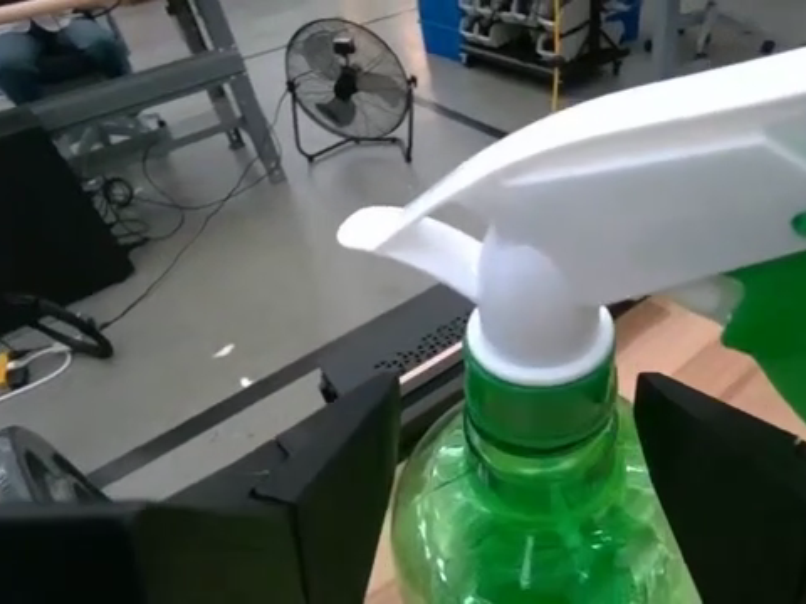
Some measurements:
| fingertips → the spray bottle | 5.1 centimeters |
